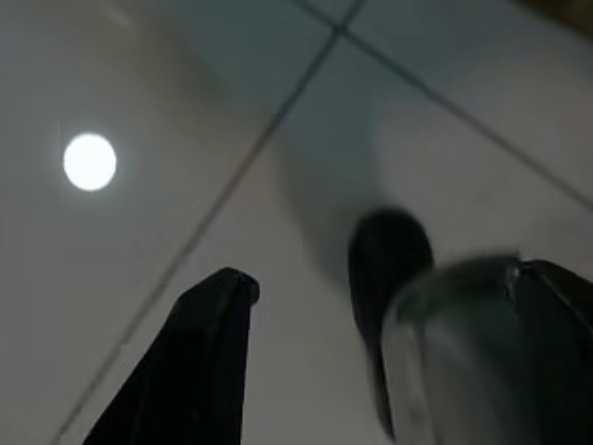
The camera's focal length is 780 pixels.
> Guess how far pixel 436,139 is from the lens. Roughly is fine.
62 cm
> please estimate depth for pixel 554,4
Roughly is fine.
59 cm
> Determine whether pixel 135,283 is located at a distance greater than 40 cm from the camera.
Yes
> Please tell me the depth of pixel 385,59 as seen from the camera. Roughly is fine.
62 cm
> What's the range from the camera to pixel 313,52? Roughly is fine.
62 cm
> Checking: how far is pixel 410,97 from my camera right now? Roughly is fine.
62 cm
